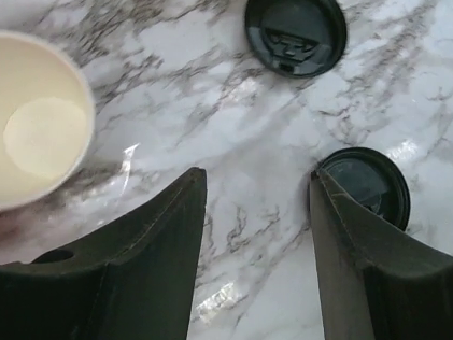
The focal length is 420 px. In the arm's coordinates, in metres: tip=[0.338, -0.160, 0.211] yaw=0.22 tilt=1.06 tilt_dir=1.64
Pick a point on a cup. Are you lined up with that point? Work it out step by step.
Cup: pixel (12, 104)
Where the gripper would land, going straight down: (202, 188)
Offset right in the picture ≈ -0.134 m
Offset up in the picture ≈ 0.056 m
Picture right, in the arm's axes = (cos(yaw), sin(yaw)) = (cos(0.22), sin(0.22)) = (0.976, 0.218)
Picture up, in the arm's axes = (-sin(yaw), cos(yaw)) = (-0.218, 0.976)
Move = offset right × picture right + offset up × picture up = -0.134 × (0.976, 0.218) + 0.056 × (-0.218, 0.976) = (-0.143, 0.025) m
New position = tip + move = (0.338, -0.160) + (-0.143, 0.025) = (0.195, -0.135) m
Distance to move = √((-0.143)² + 0.025²) = 0.145 m
Lined up (within 0.02 m)? 0.145 ≥ 0.02, so no
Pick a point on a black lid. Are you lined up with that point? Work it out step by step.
Black lid: pixel (295, 23)
Where the gripper would land, going straight down: (202, 188)
Offset right in the picture ≈ 0.076 m
Offset up in the picture ≈ 0.142 m
Picture right, in the arm's axes = (cos(yaw), sin(yaw)) = (cos(0.22), sin(0.22)) = (0.976, 0.218)
Picture up, in the arm's axes = (-sin(yaw), cos(yaw)) = (-0.218, 0.976)
Move = offset right × picture right + offset up × picture up = 0.076 × (0.976, 0.218) + 0.142 × (-0.218, 0.976) = (0.043, 0.155) m
New position = tip + move = (0.338, -0.160) + (0.043, 0.155) = (0.381, -0.005) m
Distance to move = √(0.043² + 0.155²) = 0.161 m
Lined up (within 0.02 m)? 0.161 ≥ 0.02, so no
